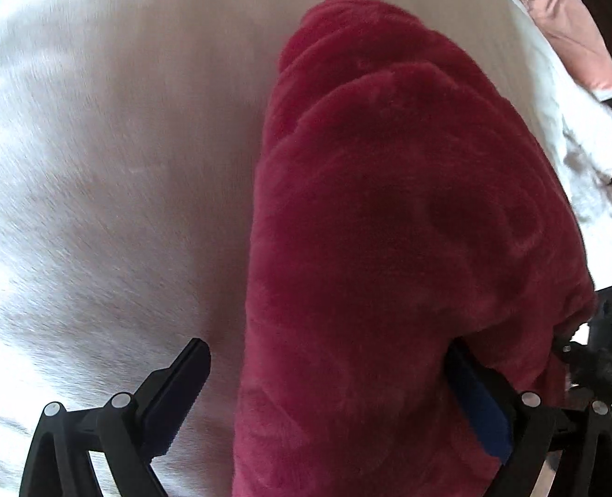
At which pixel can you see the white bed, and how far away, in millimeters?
(96, 161), 96 millimeters

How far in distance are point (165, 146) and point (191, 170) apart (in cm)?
1.7

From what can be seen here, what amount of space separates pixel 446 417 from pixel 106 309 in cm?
14.7

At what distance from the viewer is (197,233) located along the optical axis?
0.117 m

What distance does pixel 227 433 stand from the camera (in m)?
0.124

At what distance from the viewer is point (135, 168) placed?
4.11 inches

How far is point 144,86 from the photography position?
0.332ft

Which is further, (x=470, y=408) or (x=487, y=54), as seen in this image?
(x=487, y=54)

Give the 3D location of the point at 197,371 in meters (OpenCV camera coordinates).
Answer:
(-0.043, 0.047, 0.098)

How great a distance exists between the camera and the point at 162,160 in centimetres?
11.0

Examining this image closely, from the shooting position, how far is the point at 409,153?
7.3 centimetres

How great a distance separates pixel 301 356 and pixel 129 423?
0.174 ft

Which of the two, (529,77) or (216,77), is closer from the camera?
(216,77)

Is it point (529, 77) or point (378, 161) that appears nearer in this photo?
point (378, 161)

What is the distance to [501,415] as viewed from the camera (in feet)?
0.176

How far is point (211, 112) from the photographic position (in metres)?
0.117

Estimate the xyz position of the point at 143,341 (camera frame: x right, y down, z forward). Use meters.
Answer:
(-0.072, 0.039, 0.106)

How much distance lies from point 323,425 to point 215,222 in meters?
0.091
